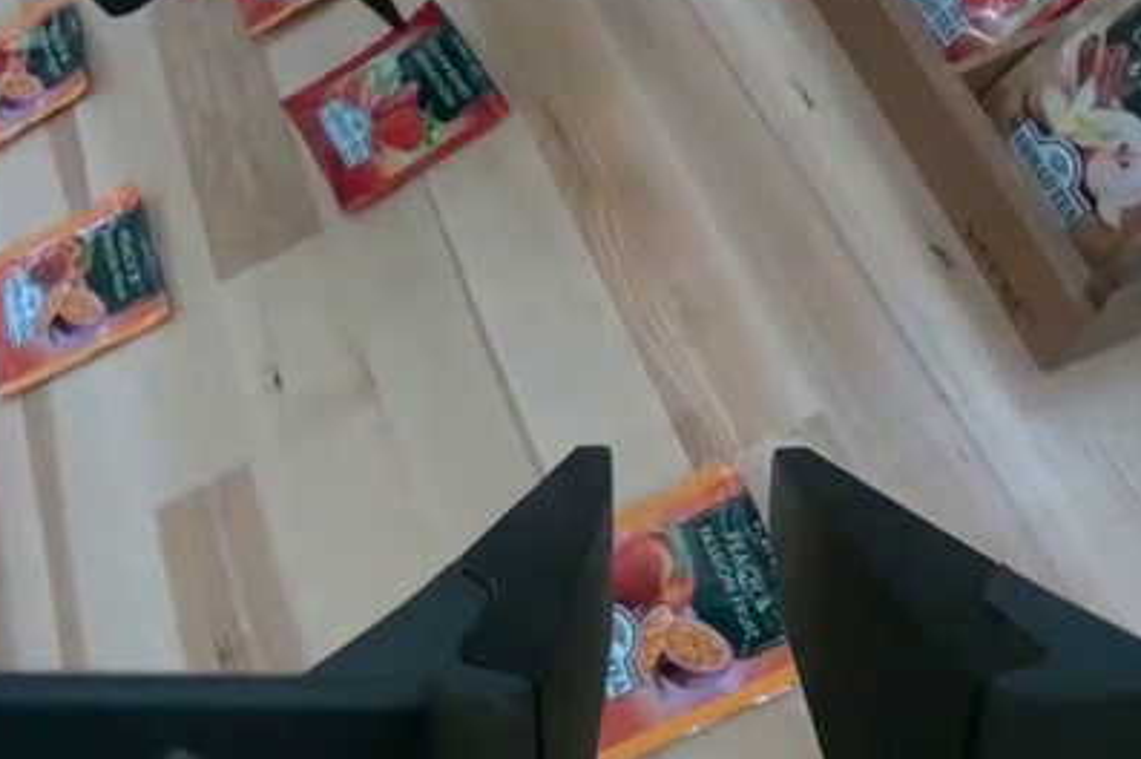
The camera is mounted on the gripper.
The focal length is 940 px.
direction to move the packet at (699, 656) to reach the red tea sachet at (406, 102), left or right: left
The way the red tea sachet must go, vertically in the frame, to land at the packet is down.
